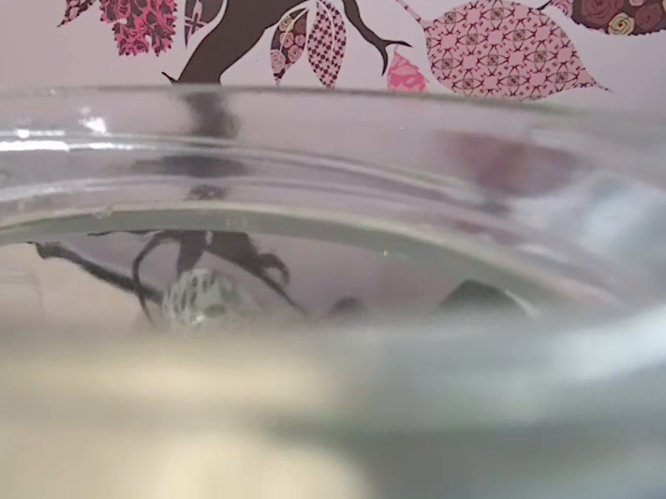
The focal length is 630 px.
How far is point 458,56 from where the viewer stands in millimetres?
659

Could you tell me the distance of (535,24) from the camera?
0.65 metres

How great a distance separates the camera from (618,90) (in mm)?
675

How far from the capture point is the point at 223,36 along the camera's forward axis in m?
0.65

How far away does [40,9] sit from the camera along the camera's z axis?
2.086ft

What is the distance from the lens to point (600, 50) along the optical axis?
65.8 centimetres

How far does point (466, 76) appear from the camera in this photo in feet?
2.19

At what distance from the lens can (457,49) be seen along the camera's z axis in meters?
0.66
